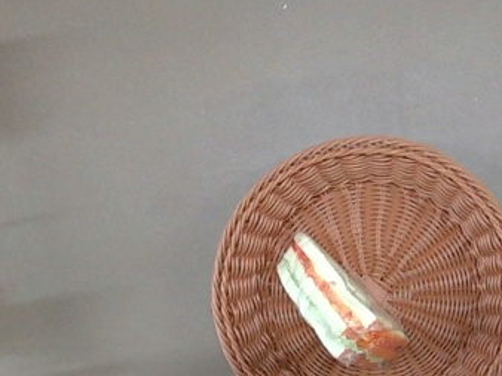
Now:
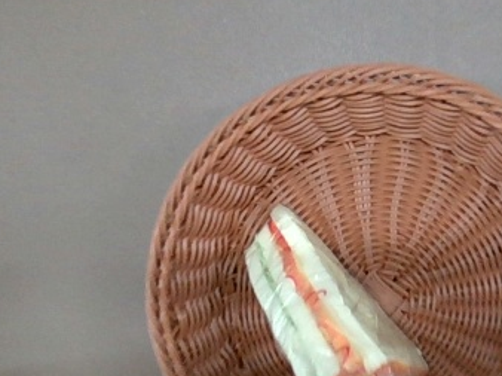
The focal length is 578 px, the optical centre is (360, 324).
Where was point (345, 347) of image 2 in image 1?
[349, 313]
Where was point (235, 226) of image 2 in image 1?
[269, 249]
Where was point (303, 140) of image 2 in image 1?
[314, 188]
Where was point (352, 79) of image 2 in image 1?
[344, 146]
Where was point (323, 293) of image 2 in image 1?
[332, 283]
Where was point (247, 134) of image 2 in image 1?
[277, 185]
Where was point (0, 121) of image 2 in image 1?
[107, 187]
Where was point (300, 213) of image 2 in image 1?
[314, 237]
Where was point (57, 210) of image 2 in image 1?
[144, 246]
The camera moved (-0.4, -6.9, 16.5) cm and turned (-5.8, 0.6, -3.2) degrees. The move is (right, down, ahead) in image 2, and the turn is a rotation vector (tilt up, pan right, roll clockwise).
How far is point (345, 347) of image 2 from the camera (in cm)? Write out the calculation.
Match in image 1: (349, 313)
Lens distortion: small
With the camera's turn undone = (349, 313) rotated by (5.8, -0.6, 3.2) degrees = (345, 253)
Disparity in y = 253 - 347 = -94 px
Pixels from centre = 253 - 324 = -71 px
Depth = (focal length · move down - pixels from centre · move ahead) / disparity = (578 · (-6.9) - (-71) · 16.5) / (-94) = (-3988.2 - (-1171.5)) / (-94) = -2816.7 / (-94) = 30.0 cm
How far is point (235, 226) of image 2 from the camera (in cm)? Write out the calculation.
Match in image 1: (269, 249)
Lens distortion: small
With the camera's turn undone = (269, 249) rotated by (5.8, -0.6, 3.2) degrees = (267, 183)
Disparity in y = 183 - 226 = -43 px
Pixels from centre = 183 - 324 = -141 px
Depth = (focal length · move down - pixels from centre · move ahead) / disparity = (578 · (-6.9) - (-141) · 16.5) / (-43) = (-3988.2 - (-2326.5)) / (-43) = -1661.7 / (-43) = 38.6 cm
